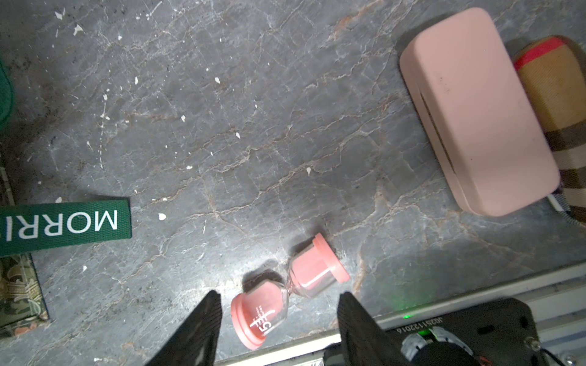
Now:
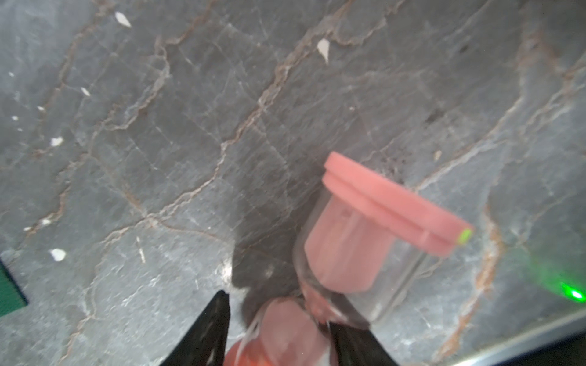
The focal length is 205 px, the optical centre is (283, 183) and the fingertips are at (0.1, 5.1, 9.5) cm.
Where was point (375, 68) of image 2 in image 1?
[325, 183]
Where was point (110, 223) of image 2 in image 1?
[195, 209]
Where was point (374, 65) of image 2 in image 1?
[325, 182]
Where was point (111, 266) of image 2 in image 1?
[186, 230]
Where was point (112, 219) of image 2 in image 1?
[198, 208]
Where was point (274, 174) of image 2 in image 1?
[277, 211]
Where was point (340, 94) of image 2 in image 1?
[310, 188]
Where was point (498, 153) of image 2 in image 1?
[366, 230]
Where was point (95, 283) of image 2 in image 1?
[173, 237]
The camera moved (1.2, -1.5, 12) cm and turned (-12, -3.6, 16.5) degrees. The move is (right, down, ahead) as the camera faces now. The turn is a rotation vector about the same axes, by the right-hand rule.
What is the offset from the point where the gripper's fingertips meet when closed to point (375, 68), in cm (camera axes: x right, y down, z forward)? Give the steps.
In image 1: (325, 183)
Lens distortion: small, but non-square pixels can throw off triangulation
Estimated depth ~ 7.9 cm
Right of the camera ~ 3.6 cm
Down from the camera ~ -4.1 cm
From the fingertips = (right, down, depth) - fingertips = (3.6, -4.1, 7.9) - (0.1, 5.1, 9.5) = (3.5, -9.2, -1.6) cm
Between the fingers? no
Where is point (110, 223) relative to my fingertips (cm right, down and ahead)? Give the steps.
In image 1: (195, 209)
Lens distortion: small
With the camera's turn undone = (195, 209) rotated by (12, 3.6, -16.5) degrees = (215, 188)
Shift in x = 215 - 110 = 105 px
Pixels from centre = 215 - 283 = -68 px
Depth = (focal length * move right - pixels from centre * move ahead) / shift = (205 * 1.2 - (-68) * 12) / 105 = (246 - (-816)) / 105 = 1062 / 105 = 10.1 cm
Right of the camera ~ -8.5 cm
Down from the camera ~ 1.8 cm
From the fingertips = (right, down, depth) - fingertips = (-8.5, 1.8, 10.1) - (0.1, 5.1, 9.5) = (-8.6, -3.3, 0.6) cm
Between the fingers? no
